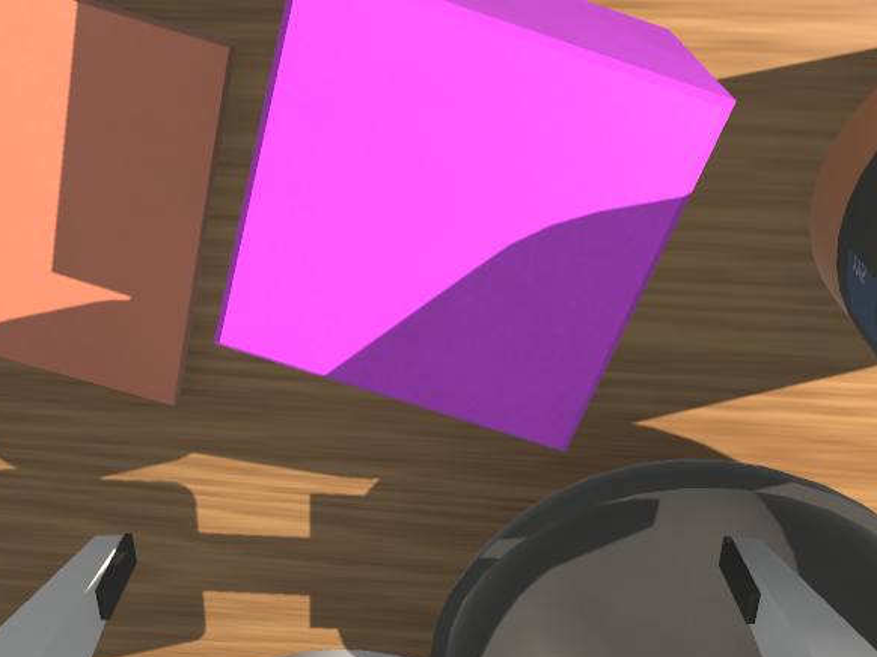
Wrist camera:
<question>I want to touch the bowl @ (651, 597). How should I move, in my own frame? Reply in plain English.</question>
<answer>Go 4.9 centimeters to the right, 2.8 centimeters down and 2.0 centimeters forward.</answer>
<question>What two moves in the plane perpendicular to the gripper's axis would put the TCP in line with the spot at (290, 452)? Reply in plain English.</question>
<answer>Roughly 2.9 centimeters to the left and 0.3 centimeters up.</answer>
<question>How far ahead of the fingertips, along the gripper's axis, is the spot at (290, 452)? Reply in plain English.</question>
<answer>The spot at (290, 452) is 2.8 centimeters ahead.</answer>
